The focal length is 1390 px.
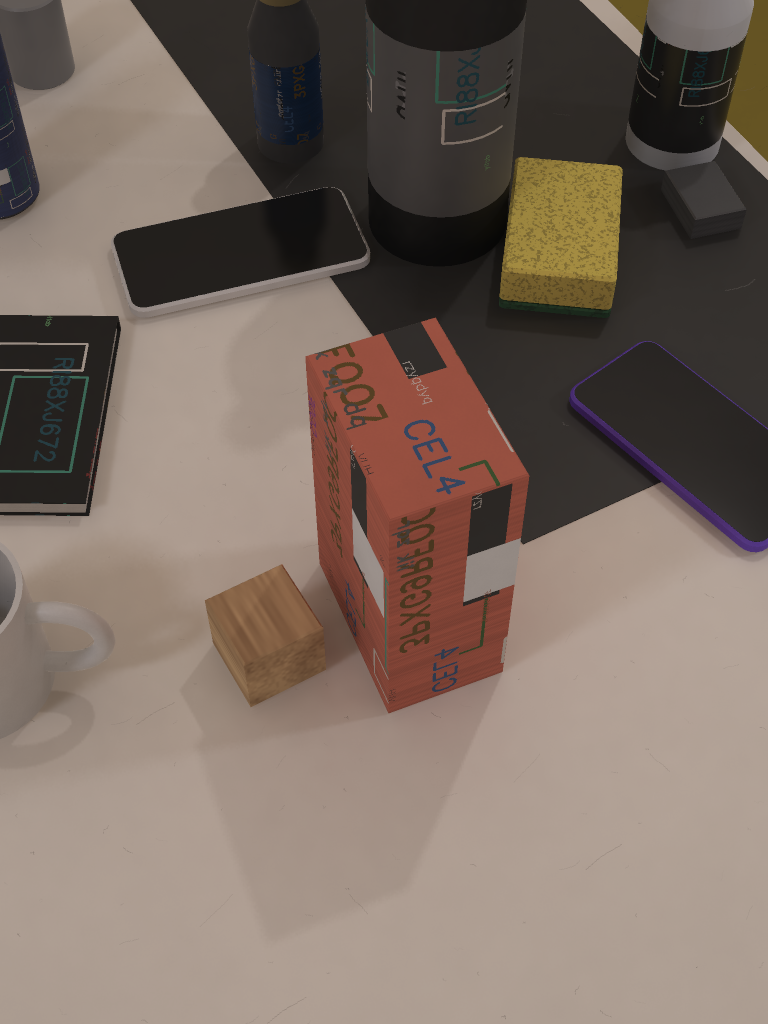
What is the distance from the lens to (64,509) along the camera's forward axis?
74.5 cm

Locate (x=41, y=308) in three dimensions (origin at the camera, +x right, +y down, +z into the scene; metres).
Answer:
(-0.207, -0.123, 0.838)

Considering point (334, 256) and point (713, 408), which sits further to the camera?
point (334, 256)

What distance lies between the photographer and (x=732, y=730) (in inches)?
26.39

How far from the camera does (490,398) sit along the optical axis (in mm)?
794

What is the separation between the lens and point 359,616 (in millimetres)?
668

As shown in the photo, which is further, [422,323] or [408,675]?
[408,675]

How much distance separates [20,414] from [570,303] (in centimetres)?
32.5

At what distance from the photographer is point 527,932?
2.008 feet

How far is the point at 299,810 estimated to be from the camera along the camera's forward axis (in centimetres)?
64.6

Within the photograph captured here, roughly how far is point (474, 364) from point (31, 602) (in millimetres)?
300

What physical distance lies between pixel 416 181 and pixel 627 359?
0.160 meters

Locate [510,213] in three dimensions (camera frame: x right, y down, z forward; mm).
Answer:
(77, -181, 840)

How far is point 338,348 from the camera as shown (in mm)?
600

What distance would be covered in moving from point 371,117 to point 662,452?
0.840 feet

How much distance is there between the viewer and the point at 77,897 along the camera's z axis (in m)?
0.622

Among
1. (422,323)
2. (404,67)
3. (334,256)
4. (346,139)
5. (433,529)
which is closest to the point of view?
(433,529)

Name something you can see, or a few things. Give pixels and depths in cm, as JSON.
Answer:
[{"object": "phone", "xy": [684, 437], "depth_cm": 76.7}]
